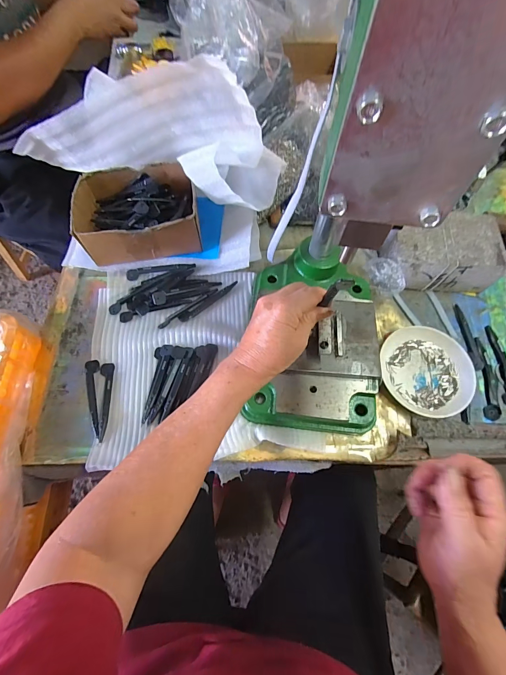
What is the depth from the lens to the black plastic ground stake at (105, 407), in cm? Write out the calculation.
Edge pixels: (108, 363), (99, 441)
Actual size across the line of sight ≈ 9.7 cm
Size in pixels = sqrt((108 - 99)^2 + (441 - 363)^2) = 79 px
Focal length ≈ 320 px
Distance = focal length * actual size / size in pixels = 320 * 9.7 / 79 = 39.3 cm
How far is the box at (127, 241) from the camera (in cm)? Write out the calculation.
Edge pixels: (70, 223), (196, 206)
Actual size across the line of sight ≈ 18.8 cm
Size in pixels = sqrt((196 - 70)^2 + (223 - 206)^2) = 127 px
Distance = focal length * actual size / size in pixels = 320 * 18.8 / 127 = 47.4 cm
